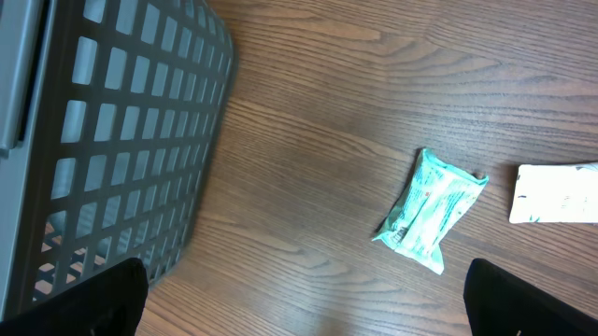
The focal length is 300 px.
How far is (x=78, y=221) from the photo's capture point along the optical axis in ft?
0.678

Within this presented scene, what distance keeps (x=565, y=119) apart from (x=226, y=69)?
0.379 meters

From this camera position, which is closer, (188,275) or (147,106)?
(147,106)

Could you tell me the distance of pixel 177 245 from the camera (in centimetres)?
40.4

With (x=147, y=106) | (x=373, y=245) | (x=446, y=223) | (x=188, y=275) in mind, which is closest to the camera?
(x=147, y=106)

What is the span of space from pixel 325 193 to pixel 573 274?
0.938 ft

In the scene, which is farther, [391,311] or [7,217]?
[391,311]

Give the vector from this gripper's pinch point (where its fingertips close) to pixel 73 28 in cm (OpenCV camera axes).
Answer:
(-11.3, -10.4, 5.5)

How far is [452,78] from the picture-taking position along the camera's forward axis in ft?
1.112

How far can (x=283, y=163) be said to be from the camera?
39.7 cm

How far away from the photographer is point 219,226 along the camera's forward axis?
1.411ft

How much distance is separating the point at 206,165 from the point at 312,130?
151 millimetres

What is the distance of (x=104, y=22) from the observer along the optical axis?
0.170 meters

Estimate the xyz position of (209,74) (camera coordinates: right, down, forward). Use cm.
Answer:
(-9.8, -10.3, 32.7)

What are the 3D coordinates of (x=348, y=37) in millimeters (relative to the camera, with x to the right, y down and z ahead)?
(58, -157, 362)

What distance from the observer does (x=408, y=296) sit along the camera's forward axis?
14.77 inches

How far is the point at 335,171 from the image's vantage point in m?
0.381

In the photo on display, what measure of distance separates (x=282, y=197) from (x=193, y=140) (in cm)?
13.3

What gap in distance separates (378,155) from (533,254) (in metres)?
0.204

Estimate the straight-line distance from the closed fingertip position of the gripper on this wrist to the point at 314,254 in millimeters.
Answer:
315

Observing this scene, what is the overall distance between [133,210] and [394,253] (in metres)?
0.294

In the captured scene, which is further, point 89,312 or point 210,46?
point 210,46

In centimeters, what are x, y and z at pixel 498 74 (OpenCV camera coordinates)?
(21.6, -10.4, 32.8)

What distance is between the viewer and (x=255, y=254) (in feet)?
1.380

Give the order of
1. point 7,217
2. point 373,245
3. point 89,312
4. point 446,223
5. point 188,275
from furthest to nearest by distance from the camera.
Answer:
point 188,275
point 373,245
point 446,223
point 7,217
point 89,312

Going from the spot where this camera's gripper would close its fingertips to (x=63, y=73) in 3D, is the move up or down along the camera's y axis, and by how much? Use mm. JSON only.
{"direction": "up", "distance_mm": 82}

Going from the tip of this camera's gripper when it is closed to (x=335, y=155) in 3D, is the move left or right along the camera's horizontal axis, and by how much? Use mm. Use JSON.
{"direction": "right", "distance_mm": 45}
